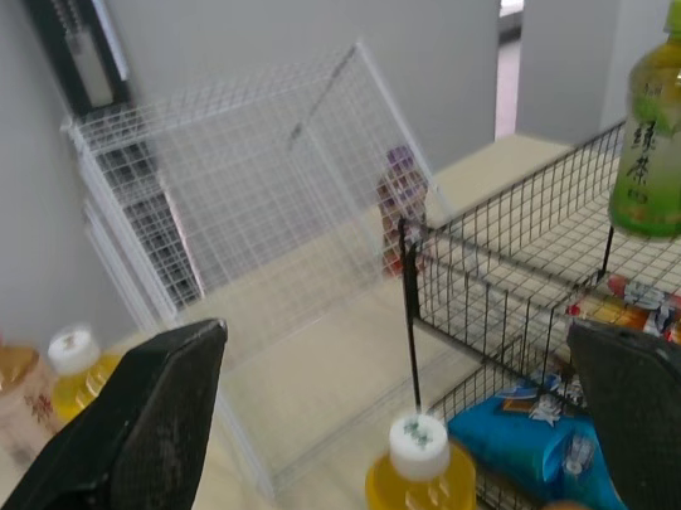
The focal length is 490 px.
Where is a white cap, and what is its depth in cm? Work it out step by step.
Position in the image: (418, 436)
Edge pixels: (419, 414), (419, 481)
Size in pixels = 481 - 414 = 67 px
Actual size ≈ 3.2 cm
Depth = focal length × actual size / size in pixels = 490 × 3.2 / 67 = 23.4 cm
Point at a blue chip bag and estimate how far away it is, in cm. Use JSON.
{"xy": [533, 438], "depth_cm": 30.8}
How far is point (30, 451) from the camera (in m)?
0.419
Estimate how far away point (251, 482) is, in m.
0.395
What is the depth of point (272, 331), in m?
0.541
